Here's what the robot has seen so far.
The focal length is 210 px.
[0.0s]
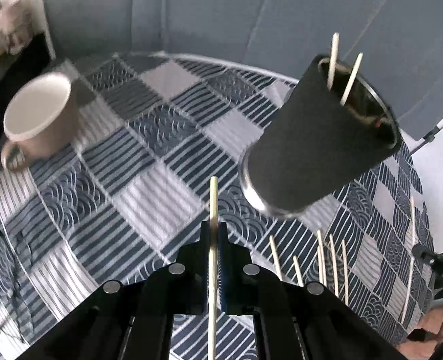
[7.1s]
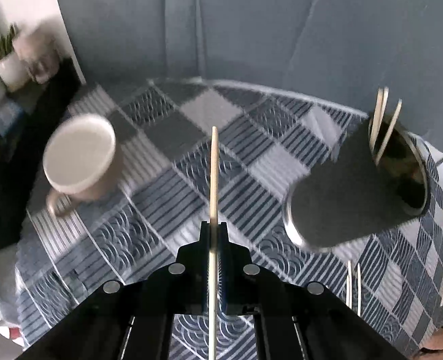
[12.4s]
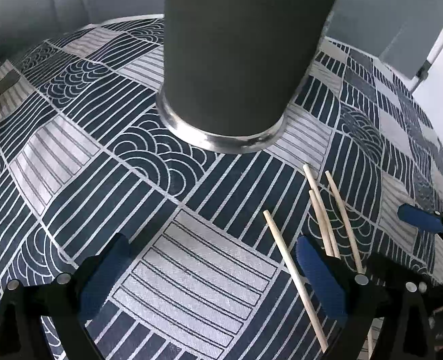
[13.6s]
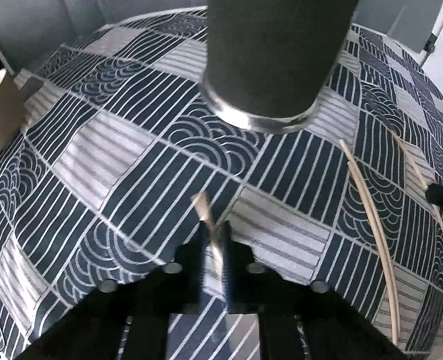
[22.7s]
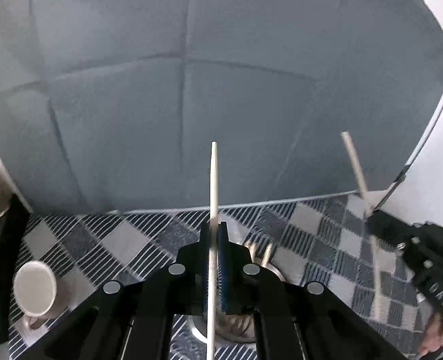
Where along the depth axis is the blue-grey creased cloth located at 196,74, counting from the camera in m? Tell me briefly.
Maybe 0.238m.

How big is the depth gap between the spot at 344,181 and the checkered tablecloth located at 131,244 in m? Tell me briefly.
Close to 0.148m.

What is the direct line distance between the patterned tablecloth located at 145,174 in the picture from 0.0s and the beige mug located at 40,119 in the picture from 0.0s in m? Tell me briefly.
It comes to 0.162m.

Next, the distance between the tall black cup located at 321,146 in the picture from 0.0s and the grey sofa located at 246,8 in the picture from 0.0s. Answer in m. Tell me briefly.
roughly 0.267m

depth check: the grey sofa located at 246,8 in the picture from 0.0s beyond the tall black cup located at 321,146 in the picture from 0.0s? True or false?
True

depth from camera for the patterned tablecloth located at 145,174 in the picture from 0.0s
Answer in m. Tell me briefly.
Somewhere near 0.229m.

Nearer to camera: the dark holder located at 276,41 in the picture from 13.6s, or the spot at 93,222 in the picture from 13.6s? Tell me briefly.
Going with the dark holder located at 276,41 in the picture from 13.6s.

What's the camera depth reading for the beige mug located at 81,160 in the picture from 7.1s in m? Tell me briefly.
Around 0.202m.

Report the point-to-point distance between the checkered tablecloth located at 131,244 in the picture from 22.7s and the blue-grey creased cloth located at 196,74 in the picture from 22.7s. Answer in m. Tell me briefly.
The distance is about 0.326m.

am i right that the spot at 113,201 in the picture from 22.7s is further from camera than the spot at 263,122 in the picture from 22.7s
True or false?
True

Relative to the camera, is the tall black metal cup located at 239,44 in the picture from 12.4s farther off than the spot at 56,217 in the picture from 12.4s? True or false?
False

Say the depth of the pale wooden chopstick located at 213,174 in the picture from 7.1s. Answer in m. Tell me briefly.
That's 0.145m.

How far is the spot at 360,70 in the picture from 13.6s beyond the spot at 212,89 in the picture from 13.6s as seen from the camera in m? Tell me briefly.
By about 0.060m.

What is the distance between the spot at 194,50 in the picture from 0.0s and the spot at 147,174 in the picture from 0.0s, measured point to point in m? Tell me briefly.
approx 0.250m

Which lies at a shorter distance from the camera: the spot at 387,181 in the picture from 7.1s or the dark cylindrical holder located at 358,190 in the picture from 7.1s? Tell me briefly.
Closer: the spot at 387,181 in the picture from 7.1s

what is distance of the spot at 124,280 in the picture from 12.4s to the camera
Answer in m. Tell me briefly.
Close to 0.101m.

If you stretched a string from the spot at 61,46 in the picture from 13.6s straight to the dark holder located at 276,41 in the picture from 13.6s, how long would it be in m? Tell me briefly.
Somewhere around 0.382m.

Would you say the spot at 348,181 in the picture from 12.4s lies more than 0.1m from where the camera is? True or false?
True

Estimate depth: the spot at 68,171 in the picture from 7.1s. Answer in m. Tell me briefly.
I'd say 0.190m.

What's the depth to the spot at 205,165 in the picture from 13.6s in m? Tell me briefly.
Depth: 0.149m.

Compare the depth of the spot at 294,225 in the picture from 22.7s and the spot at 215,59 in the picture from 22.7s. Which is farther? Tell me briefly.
It's the spot at 294,225 in the picture from 22.7s.

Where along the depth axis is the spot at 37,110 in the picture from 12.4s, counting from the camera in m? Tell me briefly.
About 0.141m.

